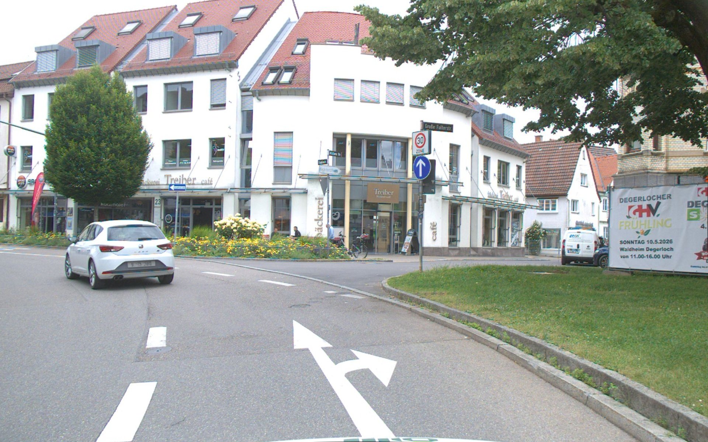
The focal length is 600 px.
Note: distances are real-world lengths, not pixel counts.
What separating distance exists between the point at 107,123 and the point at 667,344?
28500 mm

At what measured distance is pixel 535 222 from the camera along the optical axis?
50195 mm

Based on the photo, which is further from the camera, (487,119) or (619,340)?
(487,119)

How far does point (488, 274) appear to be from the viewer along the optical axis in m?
13.6

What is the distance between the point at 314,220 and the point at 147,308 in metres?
21.5

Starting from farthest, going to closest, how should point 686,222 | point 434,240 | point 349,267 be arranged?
point 434,240, point 349,267, point 686,222

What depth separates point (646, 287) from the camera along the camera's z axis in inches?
432

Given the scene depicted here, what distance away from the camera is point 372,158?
38.2 metres

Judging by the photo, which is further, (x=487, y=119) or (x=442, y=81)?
(x=487, y=119)

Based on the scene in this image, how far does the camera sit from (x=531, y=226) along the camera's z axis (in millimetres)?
50413

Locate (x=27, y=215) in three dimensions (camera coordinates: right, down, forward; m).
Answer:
(-22.25, -0.11, 39.83)

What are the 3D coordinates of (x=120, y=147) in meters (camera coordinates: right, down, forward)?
(-11.79, -3.28, 29.33)

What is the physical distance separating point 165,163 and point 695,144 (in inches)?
1099

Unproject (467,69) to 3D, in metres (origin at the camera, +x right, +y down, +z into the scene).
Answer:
(1.66, -2.18, 9.18)

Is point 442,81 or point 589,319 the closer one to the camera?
point 589,319

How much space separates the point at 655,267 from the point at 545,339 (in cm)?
774

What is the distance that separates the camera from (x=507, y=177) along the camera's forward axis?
138ft

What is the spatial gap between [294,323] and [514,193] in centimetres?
3618

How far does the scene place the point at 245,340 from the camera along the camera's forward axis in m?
7.70

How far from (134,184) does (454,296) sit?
2485 cm

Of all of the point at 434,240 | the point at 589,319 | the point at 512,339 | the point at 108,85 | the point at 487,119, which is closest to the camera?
the point at 512,339

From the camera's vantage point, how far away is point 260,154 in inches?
1294

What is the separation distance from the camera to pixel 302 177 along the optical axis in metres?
30.8
